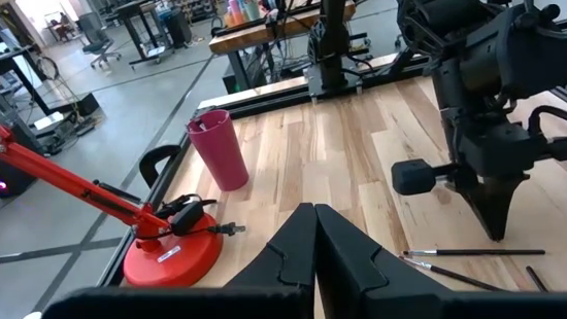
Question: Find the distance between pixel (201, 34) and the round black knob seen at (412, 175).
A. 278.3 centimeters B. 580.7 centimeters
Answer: B

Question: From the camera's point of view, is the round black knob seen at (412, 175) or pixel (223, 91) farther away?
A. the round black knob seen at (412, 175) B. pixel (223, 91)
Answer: B

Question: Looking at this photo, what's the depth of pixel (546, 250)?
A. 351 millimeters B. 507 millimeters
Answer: A

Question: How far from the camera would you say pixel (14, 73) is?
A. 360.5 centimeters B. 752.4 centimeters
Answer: A

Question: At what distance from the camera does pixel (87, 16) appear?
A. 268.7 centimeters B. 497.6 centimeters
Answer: B

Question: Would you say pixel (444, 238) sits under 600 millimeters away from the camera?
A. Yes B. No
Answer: A

